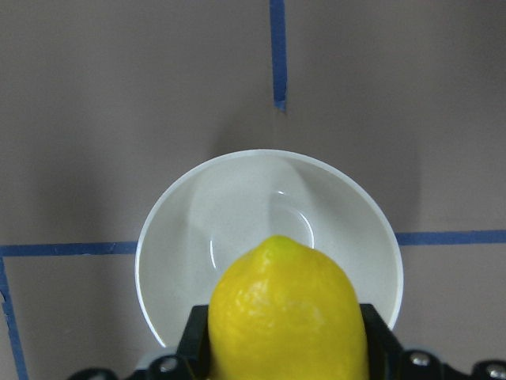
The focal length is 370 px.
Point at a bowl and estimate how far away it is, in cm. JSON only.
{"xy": [245, 197], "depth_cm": 26.3}
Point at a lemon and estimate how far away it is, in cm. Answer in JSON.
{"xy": [285, 321], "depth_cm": 12.0}
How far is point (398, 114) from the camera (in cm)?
24.8
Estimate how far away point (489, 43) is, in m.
0.233
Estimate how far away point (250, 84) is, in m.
0.254
